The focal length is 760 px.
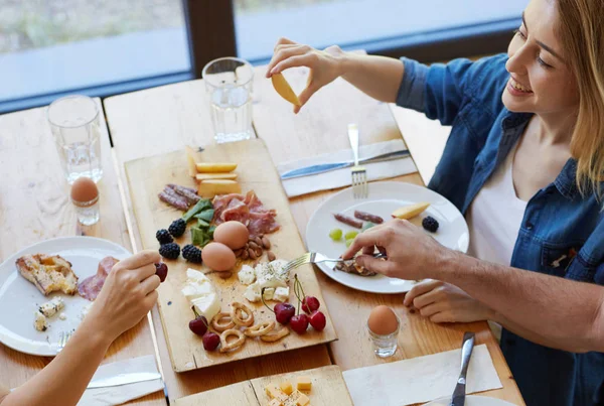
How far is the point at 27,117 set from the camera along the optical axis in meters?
2.43

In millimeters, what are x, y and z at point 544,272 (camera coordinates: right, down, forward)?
(618, 177, 1950)

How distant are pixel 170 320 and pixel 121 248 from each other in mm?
309

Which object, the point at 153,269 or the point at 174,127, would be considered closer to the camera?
the point at 153,269

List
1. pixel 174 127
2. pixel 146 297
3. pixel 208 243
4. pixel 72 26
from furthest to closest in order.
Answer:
pixel 72 26 → pixel 174 127 → pixel 208 243 → pixel 146 297

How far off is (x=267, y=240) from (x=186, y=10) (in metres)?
1.88

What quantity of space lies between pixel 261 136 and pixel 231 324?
0.79 m

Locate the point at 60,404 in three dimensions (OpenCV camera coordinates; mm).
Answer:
(-473, 395, 1501)

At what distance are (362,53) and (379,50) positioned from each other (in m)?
1.43

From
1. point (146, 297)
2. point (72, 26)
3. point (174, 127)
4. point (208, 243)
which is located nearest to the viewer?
point (146, 297)

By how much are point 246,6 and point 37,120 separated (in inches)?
65.4

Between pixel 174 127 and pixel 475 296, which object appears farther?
pixel 174 127

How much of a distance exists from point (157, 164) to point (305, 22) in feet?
7.06

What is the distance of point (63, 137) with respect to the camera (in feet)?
6.93

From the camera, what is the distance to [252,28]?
3959mm

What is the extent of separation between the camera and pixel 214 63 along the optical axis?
7.47 ft

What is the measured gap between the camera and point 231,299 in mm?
1779

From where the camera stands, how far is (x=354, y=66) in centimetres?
222

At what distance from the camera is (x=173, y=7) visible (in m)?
3.67

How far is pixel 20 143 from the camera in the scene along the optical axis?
233cm

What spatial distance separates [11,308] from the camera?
5.86ft

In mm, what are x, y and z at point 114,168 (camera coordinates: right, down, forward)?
(-550, -100, 2240)

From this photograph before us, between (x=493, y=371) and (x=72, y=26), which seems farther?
(x=72, y=26)
